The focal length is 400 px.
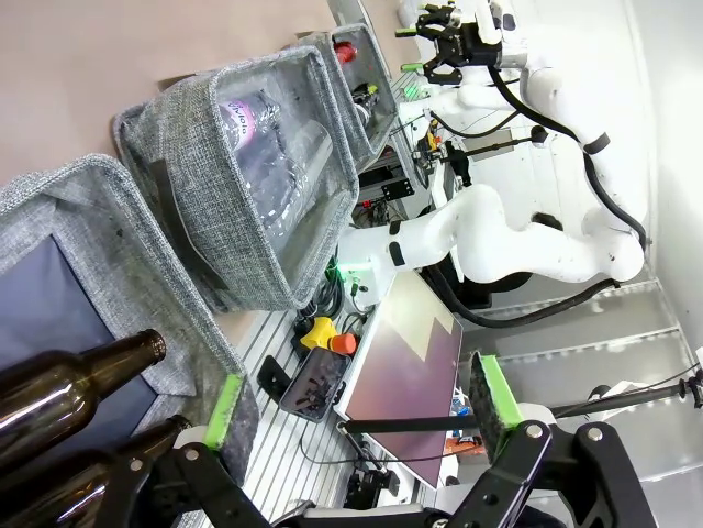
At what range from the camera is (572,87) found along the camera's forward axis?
55.3 cm

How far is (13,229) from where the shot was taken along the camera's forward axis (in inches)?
7.60

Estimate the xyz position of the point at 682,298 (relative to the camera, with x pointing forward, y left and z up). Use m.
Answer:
(2.646, -2.923, -0.254)

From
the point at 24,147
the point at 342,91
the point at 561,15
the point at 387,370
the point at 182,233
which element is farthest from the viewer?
the point at 561,15

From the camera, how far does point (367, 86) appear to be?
771 mm

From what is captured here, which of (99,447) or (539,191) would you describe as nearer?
(99,447)

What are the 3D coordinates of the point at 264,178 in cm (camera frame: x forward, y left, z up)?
(48.3, 11.0, 11.4)

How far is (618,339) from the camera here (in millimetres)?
2784

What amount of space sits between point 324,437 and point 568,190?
3.29 m

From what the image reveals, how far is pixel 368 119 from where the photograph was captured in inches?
32.57

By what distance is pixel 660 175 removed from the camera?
276.8cm

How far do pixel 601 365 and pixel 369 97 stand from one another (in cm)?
297.5

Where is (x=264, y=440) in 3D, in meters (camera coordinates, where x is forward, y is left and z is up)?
(0.615, 0.147, -0.285)

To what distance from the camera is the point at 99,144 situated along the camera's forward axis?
275mm

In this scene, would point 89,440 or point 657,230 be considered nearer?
point 89,440

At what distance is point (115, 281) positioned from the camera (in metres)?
0.27

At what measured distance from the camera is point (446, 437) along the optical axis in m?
1.01

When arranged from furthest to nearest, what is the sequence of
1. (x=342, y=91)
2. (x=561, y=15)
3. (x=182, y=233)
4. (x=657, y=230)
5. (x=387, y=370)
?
(x=657, y=230) > (x=561, y=15) > (x=387, y=370) > (x=342, y=91) > (x=182, y=233)

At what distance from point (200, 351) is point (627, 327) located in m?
3.57

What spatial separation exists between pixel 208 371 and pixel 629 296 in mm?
3808

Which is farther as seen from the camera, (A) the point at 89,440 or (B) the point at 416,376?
(B) the point at 416,376

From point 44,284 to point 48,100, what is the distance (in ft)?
0.48

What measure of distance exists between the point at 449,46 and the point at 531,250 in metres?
0.40
